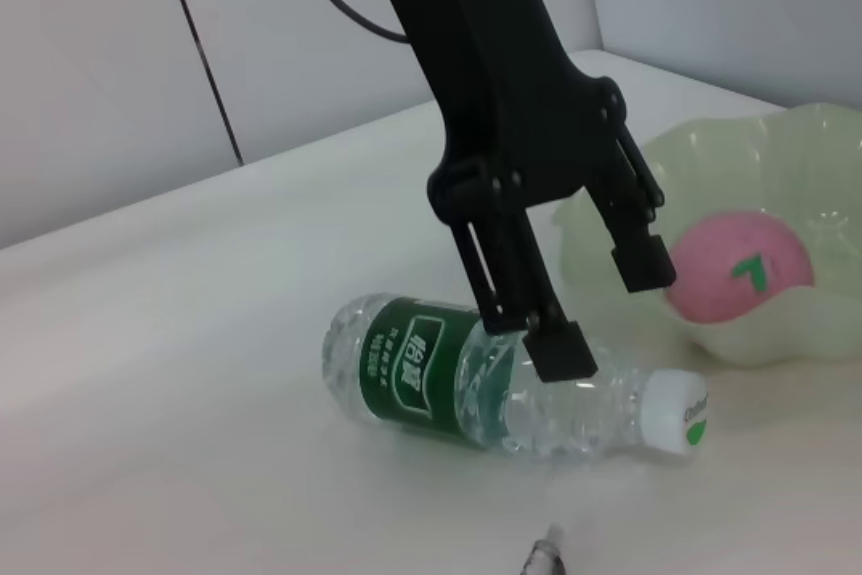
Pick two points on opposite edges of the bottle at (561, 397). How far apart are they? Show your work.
Physical size ~ 18.0 cm
Edge pixels: (322, 344), (705, 429)
Size in the image = sqrt((705 - 322)**2 + (429 - 344)**2) = 392 px
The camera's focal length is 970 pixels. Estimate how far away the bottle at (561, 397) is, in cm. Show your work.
Depth = focal length * physical size / size in the image = 970 * 18.0 / 392 = 44.5 cm
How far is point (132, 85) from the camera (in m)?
0.841
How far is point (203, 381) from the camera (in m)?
0.552
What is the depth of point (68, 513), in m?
0.468
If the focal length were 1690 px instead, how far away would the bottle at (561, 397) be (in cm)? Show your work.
Depth = focal length * physical size / size in the image = 1690 * 18.0 / 392 = 77.6 cm
